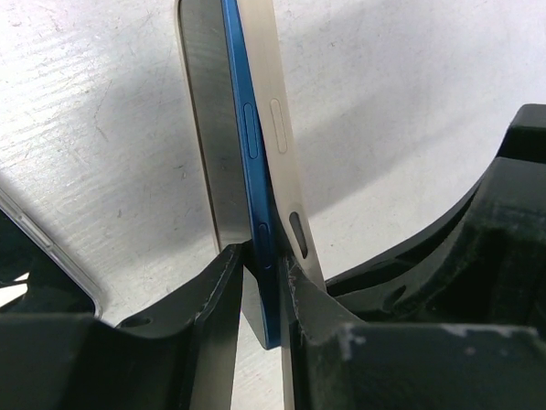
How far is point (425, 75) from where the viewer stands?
9.18 inches

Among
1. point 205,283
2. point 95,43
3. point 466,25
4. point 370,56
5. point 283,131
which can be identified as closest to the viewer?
point 205,283

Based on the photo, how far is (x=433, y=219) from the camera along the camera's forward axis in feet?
0.879

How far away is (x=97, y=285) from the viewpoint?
0.587 ft

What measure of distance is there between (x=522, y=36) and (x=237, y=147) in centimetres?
25.1

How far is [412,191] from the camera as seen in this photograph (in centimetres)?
25.2

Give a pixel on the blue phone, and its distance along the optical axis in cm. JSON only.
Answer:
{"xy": [253, 183], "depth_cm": 13.2}

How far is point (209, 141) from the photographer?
0.170 metres

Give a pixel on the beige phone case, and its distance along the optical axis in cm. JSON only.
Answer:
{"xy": [278, 100], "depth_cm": 12.8}

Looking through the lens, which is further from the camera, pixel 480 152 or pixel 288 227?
pixel 480 152

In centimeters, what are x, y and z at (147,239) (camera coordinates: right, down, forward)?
(-6.4, 1.8, 18.4)

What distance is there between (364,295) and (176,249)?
112 mm

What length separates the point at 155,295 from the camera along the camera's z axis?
0.192m

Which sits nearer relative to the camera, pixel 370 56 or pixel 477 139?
pixel 370 56

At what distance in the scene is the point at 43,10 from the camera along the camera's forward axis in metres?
0.145

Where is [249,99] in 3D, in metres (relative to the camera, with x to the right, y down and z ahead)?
(-0.008, -0.037, 0.126)

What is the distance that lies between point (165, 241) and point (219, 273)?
0.088 metres

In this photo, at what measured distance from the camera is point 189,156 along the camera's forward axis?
183 mm

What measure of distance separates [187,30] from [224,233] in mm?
97
